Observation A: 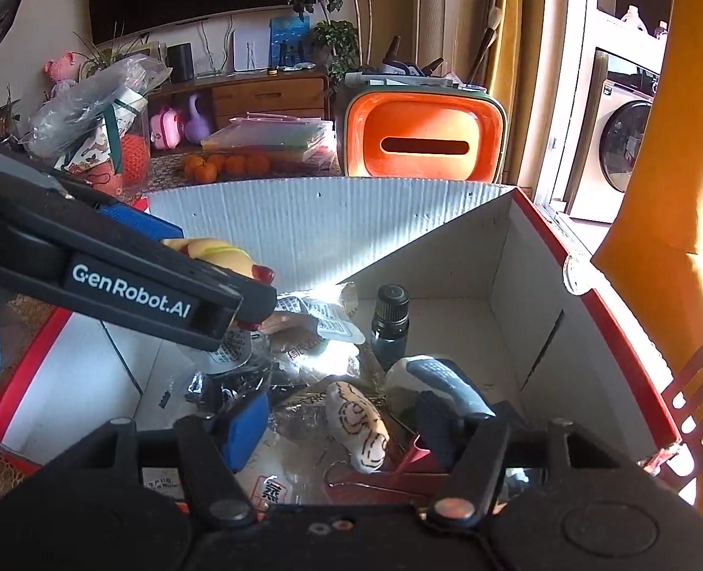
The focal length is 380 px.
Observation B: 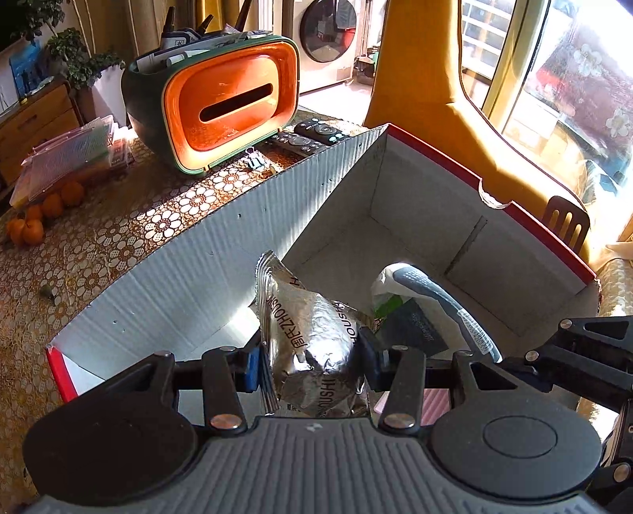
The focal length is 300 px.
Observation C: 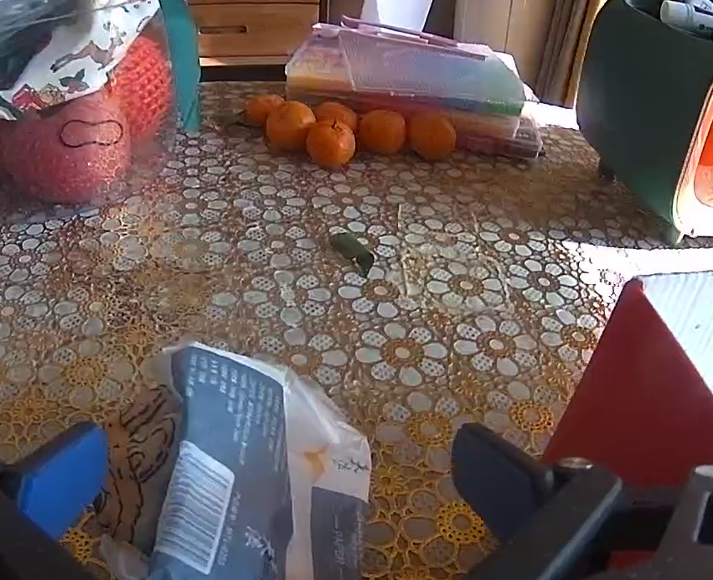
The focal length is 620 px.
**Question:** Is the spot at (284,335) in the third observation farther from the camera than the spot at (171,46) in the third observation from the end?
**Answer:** no

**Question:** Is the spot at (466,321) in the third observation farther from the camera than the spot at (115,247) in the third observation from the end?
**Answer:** yes

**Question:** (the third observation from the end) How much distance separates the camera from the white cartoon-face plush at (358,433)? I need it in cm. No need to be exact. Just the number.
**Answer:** 17

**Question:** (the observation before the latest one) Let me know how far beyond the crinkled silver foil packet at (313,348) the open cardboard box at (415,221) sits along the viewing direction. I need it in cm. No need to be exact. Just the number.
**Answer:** 14

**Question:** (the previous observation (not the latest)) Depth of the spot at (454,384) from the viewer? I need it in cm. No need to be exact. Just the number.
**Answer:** 8

